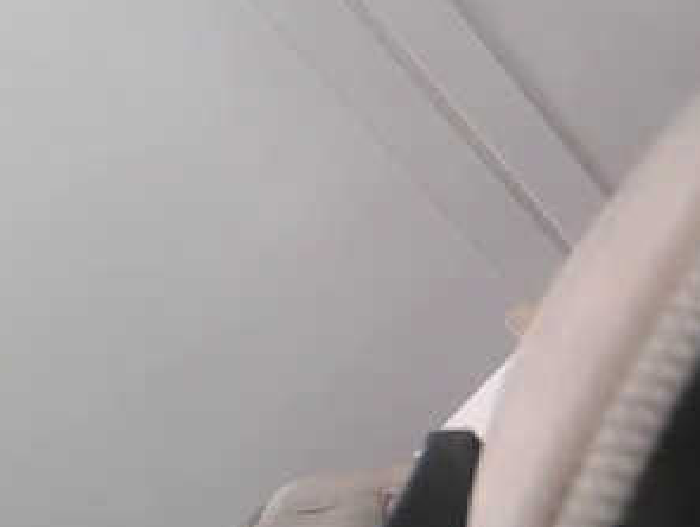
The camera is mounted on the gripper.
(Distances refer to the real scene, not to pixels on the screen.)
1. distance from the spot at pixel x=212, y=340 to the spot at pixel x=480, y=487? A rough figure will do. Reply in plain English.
As the crow flies, the spot at pixel x=212, y=340 to the spot at pixel x=480, y=487 is 921 mm.
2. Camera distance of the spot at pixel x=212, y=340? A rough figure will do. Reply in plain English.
Looking through the camera, the spot at pixel x=212, y=340 is about 1011 mm away.
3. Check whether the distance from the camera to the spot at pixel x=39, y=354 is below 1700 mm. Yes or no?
Yes
